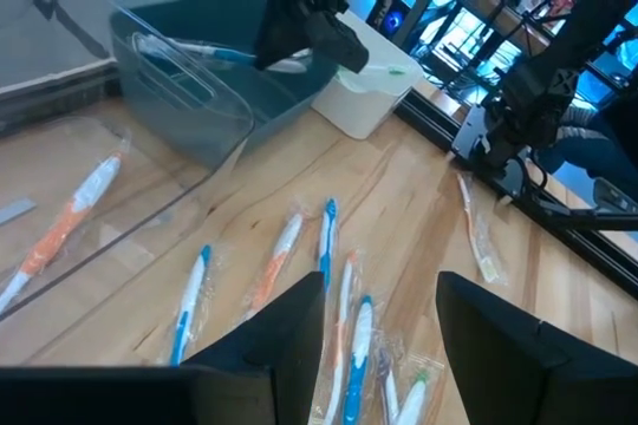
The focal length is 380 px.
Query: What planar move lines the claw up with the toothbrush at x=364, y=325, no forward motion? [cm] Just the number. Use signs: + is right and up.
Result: 0.0, -14.3
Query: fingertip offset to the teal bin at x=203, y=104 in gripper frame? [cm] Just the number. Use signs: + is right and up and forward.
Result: -12.4, 3.6, 20.5
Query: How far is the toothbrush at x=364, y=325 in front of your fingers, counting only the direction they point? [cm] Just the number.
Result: 17.9
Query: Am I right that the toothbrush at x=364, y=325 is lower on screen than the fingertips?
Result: yes
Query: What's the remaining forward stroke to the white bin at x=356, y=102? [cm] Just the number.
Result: 38.3
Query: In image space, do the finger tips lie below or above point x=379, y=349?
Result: above
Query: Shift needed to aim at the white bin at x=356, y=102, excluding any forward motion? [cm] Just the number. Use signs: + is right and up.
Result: -0.7, 2.7
